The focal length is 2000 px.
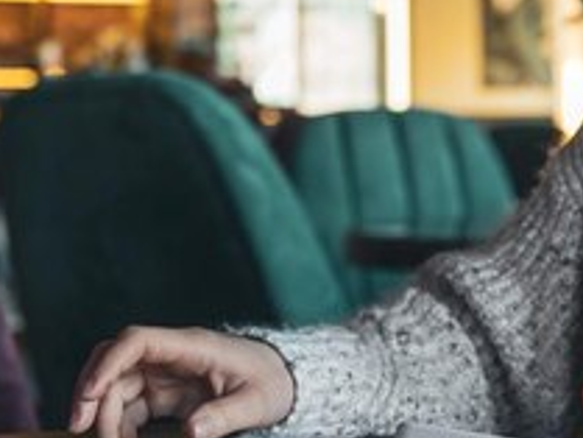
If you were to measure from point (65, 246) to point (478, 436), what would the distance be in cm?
143

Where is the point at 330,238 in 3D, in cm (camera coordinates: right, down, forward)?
(8, 4, 403)

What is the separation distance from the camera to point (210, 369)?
4.13ft

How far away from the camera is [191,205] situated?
2.21m

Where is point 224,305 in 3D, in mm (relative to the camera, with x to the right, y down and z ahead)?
(-73, 95, 2233)

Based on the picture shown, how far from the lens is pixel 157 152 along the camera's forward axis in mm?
2227

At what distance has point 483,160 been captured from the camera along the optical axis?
15.0ft

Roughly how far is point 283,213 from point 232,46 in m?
17.3

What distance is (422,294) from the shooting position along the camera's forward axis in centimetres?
145

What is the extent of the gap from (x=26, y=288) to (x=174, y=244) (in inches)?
11.7

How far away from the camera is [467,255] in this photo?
4.79 feet

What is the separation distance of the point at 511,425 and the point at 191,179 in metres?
0.81

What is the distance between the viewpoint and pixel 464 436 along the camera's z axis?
1005 mm

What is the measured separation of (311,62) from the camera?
20.3 metres

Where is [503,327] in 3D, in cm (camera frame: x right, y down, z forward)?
(15, 8, 143)

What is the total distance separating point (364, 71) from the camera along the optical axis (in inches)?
807

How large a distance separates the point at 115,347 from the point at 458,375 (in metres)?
0.30
